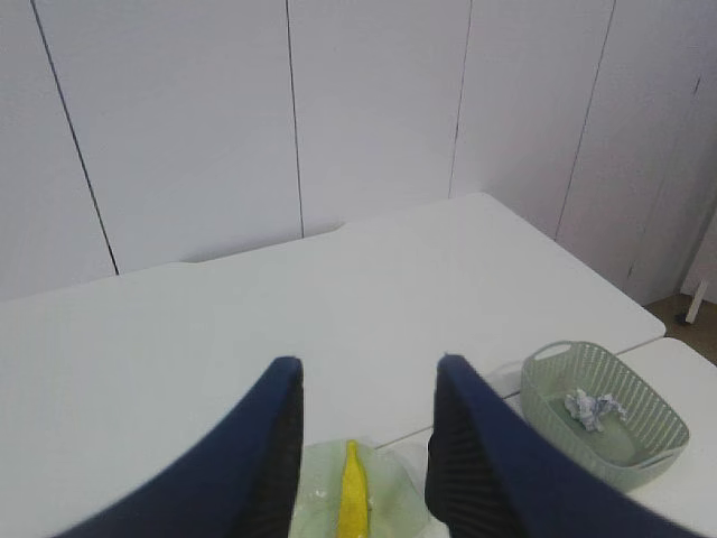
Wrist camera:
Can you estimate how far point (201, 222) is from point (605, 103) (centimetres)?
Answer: about 109.1cm
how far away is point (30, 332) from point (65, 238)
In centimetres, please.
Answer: about 18.4cm
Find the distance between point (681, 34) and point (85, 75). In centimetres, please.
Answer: about 143.3cm
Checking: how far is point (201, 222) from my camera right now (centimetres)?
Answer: about 116.9cm
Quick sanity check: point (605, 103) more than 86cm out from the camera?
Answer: yes
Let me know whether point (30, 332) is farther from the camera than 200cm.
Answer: no
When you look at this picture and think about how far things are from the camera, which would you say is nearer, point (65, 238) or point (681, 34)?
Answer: point (65, 238)
